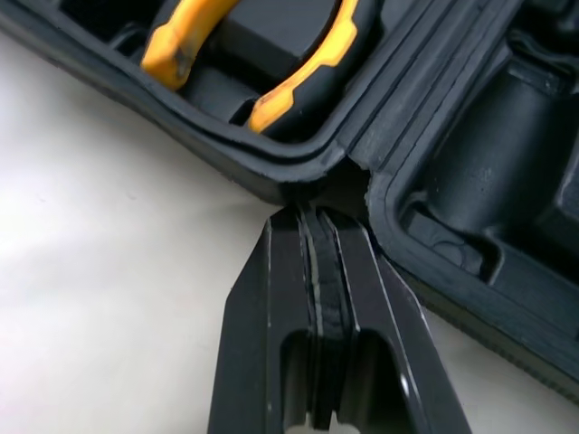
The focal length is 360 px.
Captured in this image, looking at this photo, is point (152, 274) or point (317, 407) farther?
point (152, 274)

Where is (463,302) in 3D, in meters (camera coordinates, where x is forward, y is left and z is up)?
(0.070, -0.034, -0.017)

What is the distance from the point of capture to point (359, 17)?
10.1 cm

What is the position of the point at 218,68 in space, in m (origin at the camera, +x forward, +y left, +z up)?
(0.114, 0.023, 0.048)

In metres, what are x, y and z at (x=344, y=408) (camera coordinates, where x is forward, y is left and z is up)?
(0.062, -0.010, -0.034)

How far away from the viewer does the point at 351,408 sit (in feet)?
0.201

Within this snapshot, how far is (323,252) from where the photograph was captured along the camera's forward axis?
70mm

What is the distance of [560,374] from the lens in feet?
0.224

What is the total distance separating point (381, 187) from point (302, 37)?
2.07 inches

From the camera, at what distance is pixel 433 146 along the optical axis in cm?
8.6

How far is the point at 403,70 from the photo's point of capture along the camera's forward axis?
0.308 feet

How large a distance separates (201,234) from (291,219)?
0.138ft

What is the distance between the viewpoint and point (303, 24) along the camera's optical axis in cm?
10.3

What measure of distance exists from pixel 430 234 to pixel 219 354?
6.8 centimetres

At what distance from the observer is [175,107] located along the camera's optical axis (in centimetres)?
8.0

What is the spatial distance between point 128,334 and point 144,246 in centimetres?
2.6

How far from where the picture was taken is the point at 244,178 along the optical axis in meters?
0.085

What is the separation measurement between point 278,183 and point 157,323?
0.190 feet

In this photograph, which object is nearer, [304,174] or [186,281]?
[304,174]

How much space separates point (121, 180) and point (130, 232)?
0.019 m
